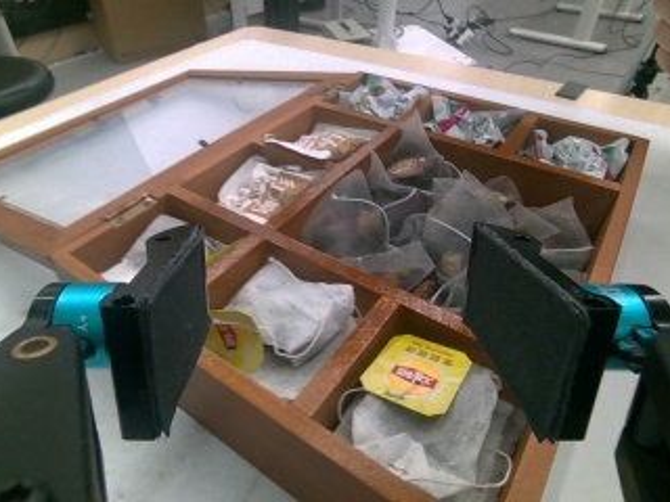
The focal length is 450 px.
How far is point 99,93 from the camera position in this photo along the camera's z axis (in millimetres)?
480

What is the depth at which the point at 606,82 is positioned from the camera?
7.021 feet

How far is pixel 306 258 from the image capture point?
185 millimetres

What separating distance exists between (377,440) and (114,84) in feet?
1.681

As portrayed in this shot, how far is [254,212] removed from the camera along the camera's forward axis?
22.3cm

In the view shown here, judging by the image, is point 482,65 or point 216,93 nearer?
point 216,93

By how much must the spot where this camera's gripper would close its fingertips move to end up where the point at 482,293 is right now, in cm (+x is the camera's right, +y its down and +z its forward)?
(3.1, 0.3, -1.2)

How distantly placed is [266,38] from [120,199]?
1.579 ft

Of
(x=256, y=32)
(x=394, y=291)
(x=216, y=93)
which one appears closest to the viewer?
(x=394, y=291)

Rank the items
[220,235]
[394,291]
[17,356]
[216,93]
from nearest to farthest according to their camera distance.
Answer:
[17,356], [394,291], [220,235], [216,93]

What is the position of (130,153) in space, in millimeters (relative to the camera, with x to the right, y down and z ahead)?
(-160, -77, 342)

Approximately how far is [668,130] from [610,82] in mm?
2087

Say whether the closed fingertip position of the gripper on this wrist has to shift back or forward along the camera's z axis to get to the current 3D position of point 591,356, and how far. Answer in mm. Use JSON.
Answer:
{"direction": "back", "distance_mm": 39}

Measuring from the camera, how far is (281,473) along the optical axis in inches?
6.14

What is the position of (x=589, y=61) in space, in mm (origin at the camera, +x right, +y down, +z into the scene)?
(1255, -942, 2348)

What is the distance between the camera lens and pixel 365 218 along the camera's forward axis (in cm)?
21.7

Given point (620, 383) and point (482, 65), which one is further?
point (482, 65)

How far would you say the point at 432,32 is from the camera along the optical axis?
254.8 centimetres

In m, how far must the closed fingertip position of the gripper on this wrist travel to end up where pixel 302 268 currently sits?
0.075

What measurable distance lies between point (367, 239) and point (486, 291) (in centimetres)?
11.2

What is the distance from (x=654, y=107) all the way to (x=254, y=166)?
42.8 cm

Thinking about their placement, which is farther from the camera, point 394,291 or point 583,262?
point 583,262

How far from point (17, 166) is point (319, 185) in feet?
0.810

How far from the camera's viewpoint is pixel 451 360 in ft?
0.503

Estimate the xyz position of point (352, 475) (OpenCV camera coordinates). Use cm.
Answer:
(0.5, 6.0, 12.2)

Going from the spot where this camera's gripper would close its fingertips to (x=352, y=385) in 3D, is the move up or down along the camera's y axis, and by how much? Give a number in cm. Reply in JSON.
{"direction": "down", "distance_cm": 3.8}

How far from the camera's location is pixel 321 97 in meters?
0.309
